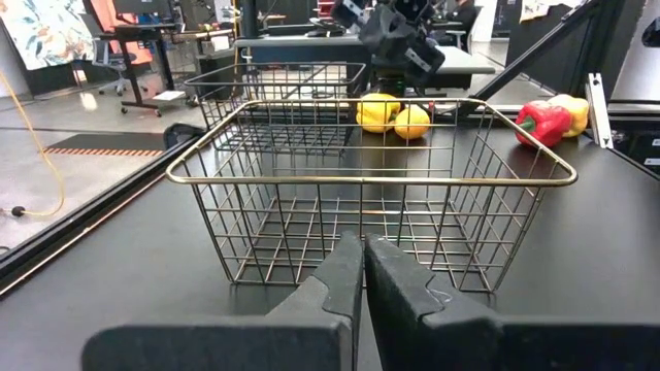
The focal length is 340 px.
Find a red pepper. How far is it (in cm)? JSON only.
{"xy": [543, 119], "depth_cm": 56.0}
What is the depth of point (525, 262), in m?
0.324
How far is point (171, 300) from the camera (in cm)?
28.8
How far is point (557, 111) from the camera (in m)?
0.574
